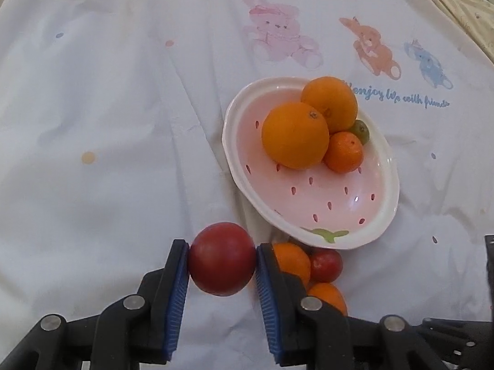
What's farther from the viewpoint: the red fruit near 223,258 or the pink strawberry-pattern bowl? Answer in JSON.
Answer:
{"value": "pink strawberry-pattern bowl"}
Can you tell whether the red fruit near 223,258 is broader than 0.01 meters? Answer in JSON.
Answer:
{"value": true}
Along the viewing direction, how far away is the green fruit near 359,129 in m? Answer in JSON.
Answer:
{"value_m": 0.271}
